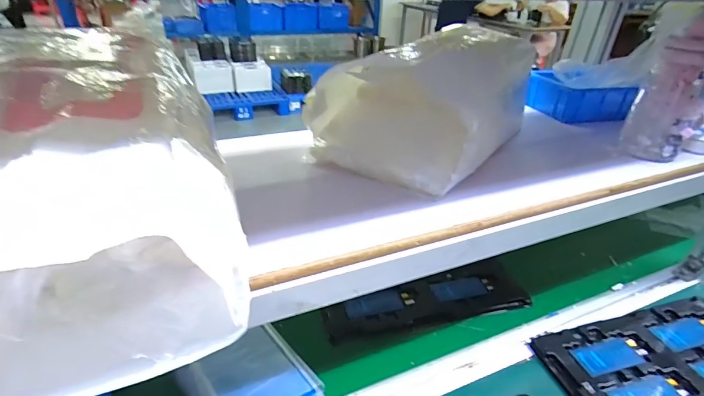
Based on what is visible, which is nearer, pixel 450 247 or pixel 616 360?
pixel 450 247

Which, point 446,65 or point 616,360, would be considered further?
point 616,360

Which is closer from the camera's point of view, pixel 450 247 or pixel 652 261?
pixel 450 247

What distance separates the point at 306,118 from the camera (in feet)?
1.714

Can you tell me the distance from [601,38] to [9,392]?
0.968 m

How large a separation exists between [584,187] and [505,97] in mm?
213

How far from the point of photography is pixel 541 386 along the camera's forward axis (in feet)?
1.704

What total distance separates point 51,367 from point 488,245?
0.395 m

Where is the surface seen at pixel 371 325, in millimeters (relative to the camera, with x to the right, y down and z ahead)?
(29, 192, 589)

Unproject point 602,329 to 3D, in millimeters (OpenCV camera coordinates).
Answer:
(369, 195, 578)

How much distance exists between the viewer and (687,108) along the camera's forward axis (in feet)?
1.659

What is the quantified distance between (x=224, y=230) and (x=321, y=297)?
0.453 feet

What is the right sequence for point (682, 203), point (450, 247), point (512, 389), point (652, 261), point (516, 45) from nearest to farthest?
point (450, 247)
point (512, 389)
point (516, 45)
point (652, 261)
point (682, 203)

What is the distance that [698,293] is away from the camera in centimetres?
67.2

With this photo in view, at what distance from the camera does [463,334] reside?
23.04 inches

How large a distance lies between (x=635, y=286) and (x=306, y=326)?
56.8cm

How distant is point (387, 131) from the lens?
1.548 ft

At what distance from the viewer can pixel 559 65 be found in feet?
2.308

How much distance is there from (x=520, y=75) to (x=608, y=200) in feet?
0.713

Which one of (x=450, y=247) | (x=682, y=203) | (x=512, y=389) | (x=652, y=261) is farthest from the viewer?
(x=682, y=203)

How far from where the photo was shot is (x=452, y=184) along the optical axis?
0.438 metres

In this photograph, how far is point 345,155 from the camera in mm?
495

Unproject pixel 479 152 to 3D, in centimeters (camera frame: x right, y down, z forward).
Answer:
(15.5, -5.5, 47.7)
